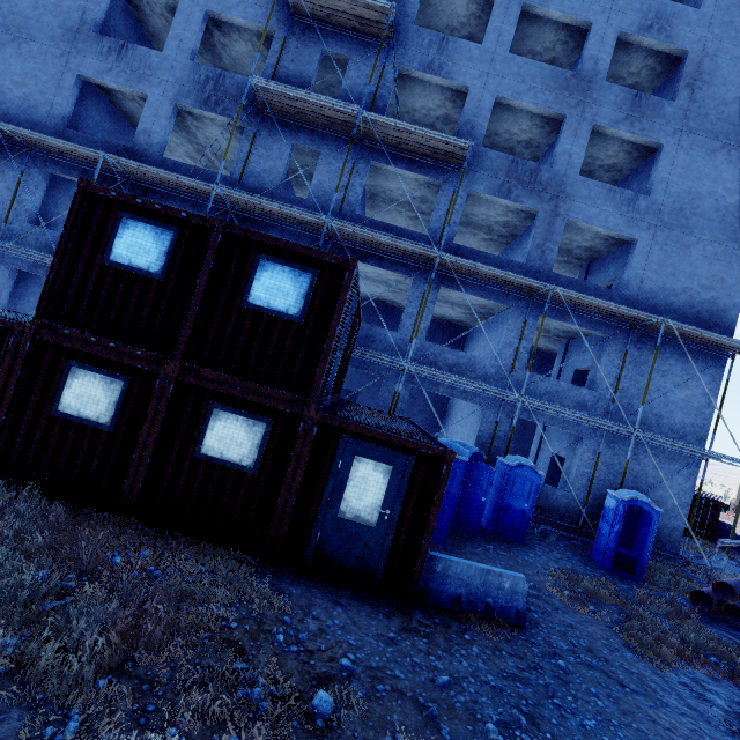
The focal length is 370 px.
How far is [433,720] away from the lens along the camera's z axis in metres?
3.97

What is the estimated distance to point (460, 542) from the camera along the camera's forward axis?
9.69 meters

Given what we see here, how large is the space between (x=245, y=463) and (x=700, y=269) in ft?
59.0

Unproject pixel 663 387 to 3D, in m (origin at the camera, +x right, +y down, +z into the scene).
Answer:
(11.31, 0.69, 14.27)

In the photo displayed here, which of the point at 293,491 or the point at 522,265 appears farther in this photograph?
the point at 522,265

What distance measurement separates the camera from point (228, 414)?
6.14 metres

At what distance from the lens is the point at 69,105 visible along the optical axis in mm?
14609

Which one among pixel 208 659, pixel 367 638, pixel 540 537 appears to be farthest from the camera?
pixel 540 537

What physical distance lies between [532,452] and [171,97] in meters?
22.0

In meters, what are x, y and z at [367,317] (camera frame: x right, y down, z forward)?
(-0.17, -3.17, 22.31)

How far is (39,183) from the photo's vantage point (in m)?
14.3

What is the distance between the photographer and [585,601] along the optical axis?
829 cm

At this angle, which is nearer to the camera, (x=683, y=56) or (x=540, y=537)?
(x=540, y=537)

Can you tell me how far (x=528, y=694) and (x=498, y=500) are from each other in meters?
6.75

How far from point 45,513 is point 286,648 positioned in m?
4.16

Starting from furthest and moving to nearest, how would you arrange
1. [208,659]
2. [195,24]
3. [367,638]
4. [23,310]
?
1. [23,310]
2. [195,24]
3. [367,638]
4. [208,659]

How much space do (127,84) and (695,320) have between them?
24031 millimetres

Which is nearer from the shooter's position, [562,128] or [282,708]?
[282,708]

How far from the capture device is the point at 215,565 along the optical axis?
18.3 feet

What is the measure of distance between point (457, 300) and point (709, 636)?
13232 mm

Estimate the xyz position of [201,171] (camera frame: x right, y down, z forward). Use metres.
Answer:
(-6.20, -7.31, 13.64)

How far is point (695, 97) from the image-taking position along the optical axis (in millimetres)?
14750

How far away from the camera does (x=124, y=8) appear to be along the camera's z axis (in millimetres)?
16094
